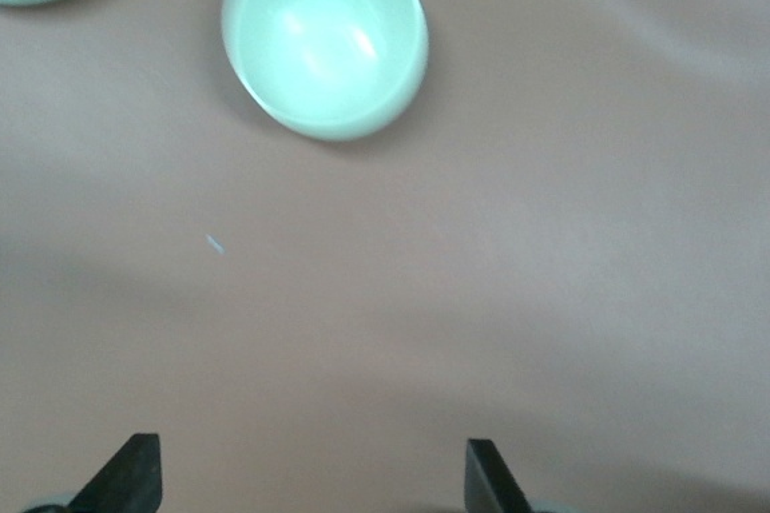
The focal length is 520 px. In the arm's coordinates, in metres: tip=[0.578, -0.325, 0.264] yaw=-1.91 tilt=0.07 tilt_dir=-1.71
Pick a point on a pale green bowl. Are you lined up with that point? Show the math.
Pale green bowl: at (322, 20)
Where the gripper would land: (312, 321)
Error right in the picture: about 0.012 m
Error up in the picture: about 0.234 m
Picture right, in the arm's axes = (cos(yaw), sin(yaw)) = (cos(-1.91), sin(-1.91)) = (-0.333, -0.943)
Picture up, in the arm's axes = (-sin(yaw), cos(yaw)) = (0.943, -0.333)
Move = error right * picture right + error up * picture up = 0.012 * (-0.333, -0.943) + 0.234 * (0.943, -0.333) = (0.217, -0.089) m
Target = tip + move = (0.578, -0.325) + (0.217, -0.089) = (0.795, -0.414) m
Distance to move = sqrt(0.217^2 + (-0.089)^2) = 0.235 m
Lined up (within 0.02 m)? 0.235 >= 0.02, so no
